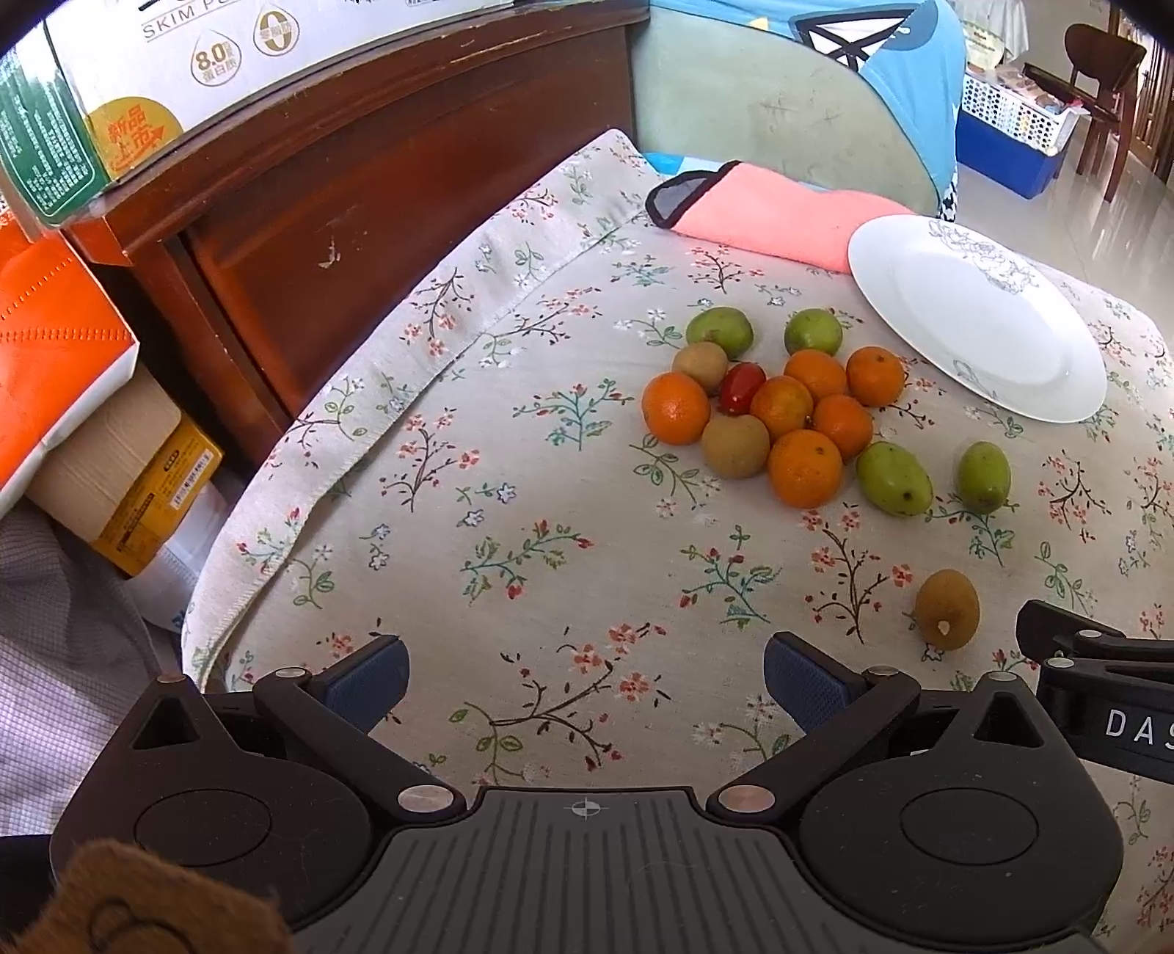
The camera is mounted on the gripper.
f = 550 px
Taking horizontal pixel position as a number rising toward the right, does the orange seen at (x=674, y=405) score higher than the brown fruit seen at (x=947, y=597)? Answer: no
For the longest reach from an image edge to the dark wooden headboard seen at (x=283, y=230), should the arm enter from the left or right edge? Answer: right
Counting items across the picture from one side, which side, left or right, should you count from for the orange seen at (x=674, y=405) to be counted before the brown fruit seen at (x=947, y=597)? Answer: left
